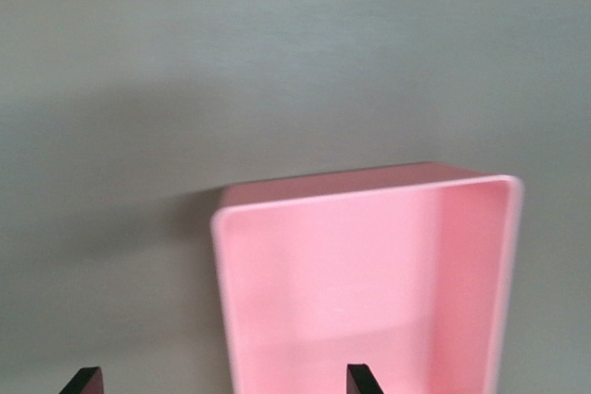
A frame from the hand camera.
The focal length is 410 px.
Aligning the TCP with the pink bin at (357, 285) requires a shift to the right.
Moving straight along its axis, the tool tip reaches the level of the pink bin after 11.2 in.
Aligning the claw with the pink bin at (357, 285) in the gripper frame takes 5.1 in right and 1.7 in down.
